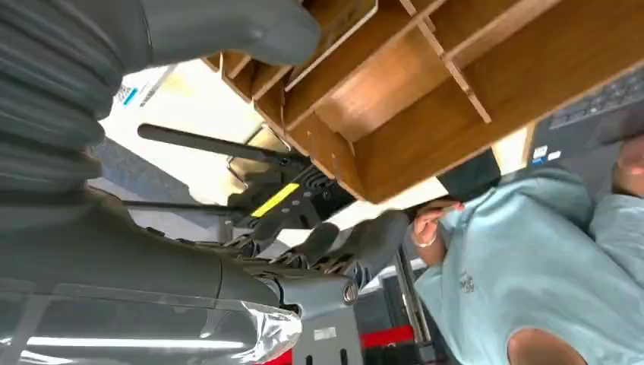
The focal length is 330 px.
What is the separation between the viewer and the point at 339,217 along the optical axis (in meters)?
0.55
